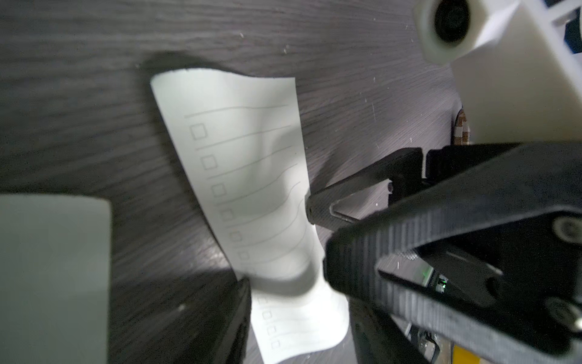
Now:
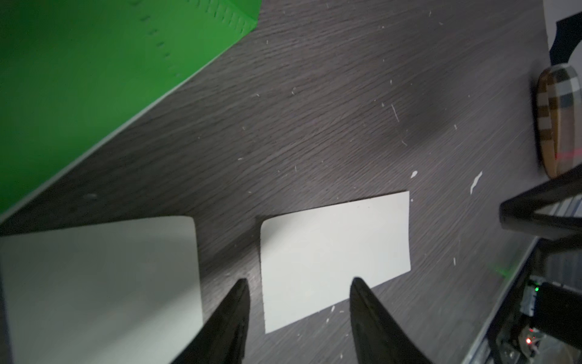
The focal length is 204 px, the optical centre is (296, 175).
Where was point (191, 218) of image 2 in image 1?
[106, 201]
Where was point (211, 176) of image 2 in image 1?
[157, 136]
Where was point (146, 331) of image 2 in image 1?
out of view
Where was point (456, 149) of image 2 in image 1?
hidden
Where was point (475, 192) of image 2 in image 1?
hidden
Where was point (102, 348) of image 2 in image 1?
out of view
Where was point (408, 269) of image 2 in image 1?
hidden
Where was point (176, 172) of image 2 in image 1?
[86, 114]
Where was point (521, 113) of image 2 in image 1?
[445, 140]
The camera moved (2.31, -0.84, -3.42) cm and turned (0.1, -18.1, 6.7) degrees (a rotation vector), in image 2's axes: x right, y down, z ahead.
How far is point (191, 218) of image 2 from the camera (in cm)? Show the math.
In image 1: (106, 201)
Lens distortion: small
Without the rotation = (106, 201) rotated by (-0.1, 18.1, -6.7) degrees = (205, 211)
Disparity in x = 205 - 191 = 14 px
Pixels from centre = 205 - 296 = -91 px
Depth = (focal length * move right - pixels from centre * move ahead) / disparity = (204 * 2.31 - (-91) * (-3.42)) / 14 = (471.24 - 311.22) / 14 = 160.02 / 14 = 11.4 cm
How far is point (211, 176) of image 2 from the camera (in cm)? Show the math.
In image 1: (157, 136)
Lens distortion: small
Without the rotation = (157, 136) rotated by (-0.1, 18.1, -6.7) degrees = (234, 153)
Disparity in x = 234 - 211 = 23 px
Pixels from centre = 234 - 296 = -62 px
Depth = (focal length * move right - pixels from centre * move ahead) / disparity = (204 * 2.31 - (-62) * (-3.42)) / 23 = (471.24 - 212.04) / 23 = 259.2 / 23 = 11.3 cm
